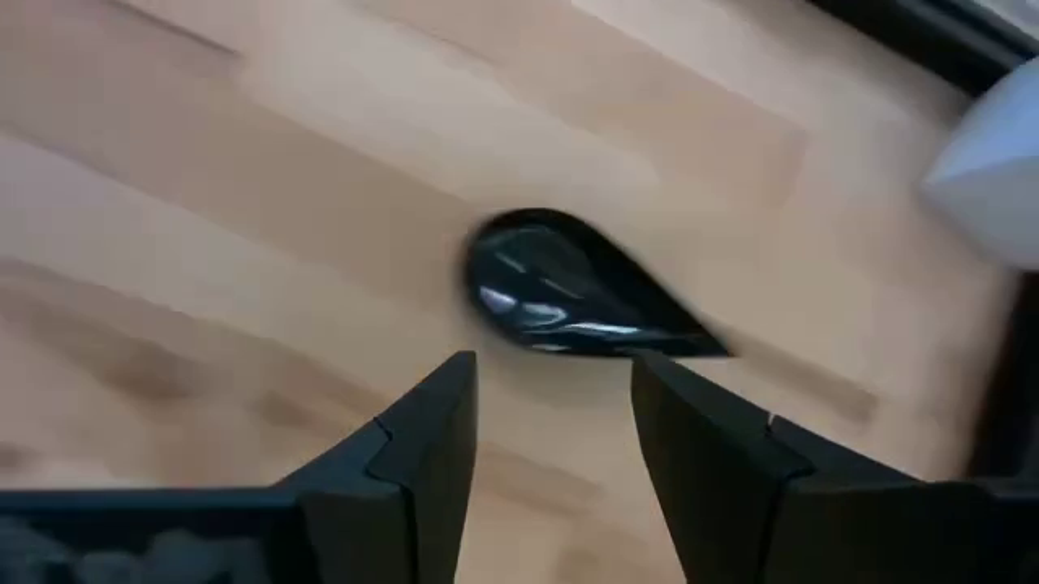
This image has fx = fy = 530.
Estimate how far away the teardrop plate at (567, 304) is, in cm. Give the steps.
Real size ≈ 4.1 cm
Edges: (554, 353), (630, 258)
Apparent size = √((630 − 554)² + (353 − 258)²) = 122 px
Depth = focal length × real size / apparent size = 530 × 4.1 / 122 = 17.8 cm
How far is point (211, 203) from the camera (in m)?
0.18
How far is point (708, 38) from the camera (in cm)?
20.8
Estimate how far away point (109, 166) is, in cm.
17.3
